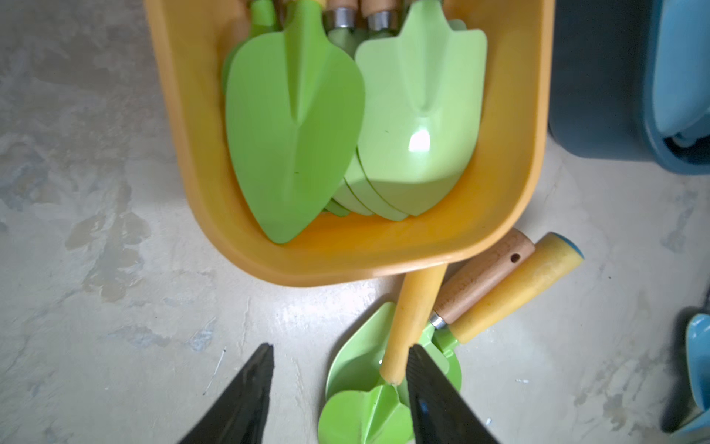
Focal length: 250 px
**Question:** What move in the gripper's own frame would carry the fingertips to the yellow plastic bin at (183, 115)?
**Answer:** Left: 6.1 centimetres, up: 7.8 centimetres and forward: 3.6 centimetres.

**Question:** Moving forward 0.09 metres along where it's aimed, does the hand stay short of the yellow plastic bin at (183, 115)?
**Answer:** No.

